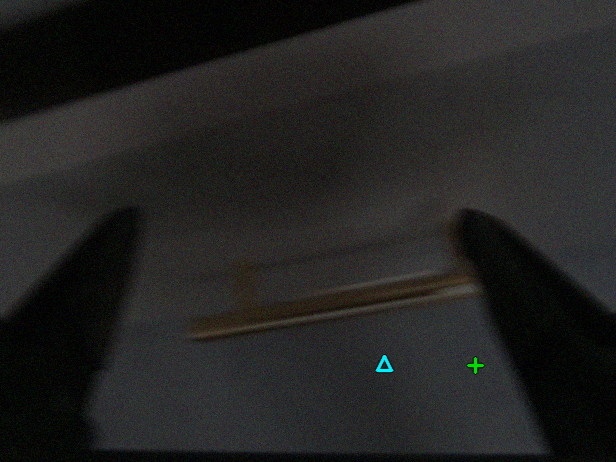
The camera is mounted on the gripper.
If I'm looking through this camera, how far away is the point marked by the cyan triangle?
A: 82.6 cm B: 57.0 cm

B

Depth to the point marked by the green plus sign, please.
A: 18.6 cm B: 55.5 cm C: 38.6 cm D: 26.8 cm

B

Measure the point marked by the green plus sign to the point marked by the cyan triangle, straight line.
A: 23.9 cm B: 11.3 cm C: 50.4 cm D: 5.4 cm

B

